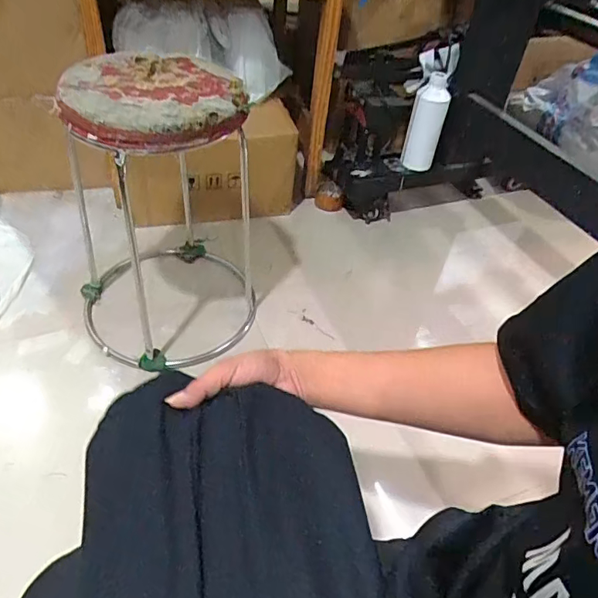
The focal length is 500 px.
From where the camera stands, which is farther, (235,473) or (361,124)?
(361,124)

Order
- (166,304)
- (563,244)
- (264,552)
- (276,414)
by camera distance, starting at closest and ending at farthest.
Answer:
(264,552) → (276,414) → (166,304) → (563,244)

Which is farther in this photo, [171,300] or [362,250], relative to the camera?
[362,250]

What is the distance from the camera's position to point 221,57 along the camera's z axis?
43.49 inches

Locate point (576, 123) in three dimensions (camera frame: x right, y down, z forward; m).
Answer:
(0.799, -0.505, 1.442)

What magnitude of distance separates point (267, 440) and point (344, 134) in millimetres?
1061

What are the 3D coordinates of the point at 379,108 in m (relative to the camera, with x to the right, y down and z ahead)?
(0.198, -0.467, 1.231)

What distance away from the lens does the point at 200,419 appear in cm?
49.1

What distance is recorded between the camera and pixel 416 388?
1.653ft

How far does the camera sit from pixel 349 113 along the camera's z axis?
127.2cm

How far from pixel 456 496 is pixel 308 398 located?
42.4 cm

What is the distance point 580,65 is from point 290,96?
0.872 meters

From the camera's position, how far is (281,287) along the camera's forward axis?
1095 millimetres

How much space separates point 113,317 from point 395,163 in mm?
781

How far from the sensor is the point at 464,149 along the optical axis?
1.410m

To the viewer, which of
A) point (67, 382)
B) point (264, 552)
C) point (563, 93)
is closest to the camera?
point (264, 552)

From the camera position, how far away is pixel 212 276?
1.132 meters

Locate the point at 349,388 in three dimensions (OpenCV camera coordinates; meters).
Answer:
(0.053, 0.093, 0.520)

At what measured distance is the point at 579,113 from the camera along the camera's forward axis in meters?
1.431

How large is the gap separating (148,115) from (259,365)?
0.363 metres

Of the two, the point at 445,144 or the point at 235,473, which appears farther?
the point at 445,144

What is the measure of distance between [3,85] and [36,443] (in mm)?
828

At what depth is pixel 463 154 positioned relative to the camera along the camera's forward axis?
1434 millimetres
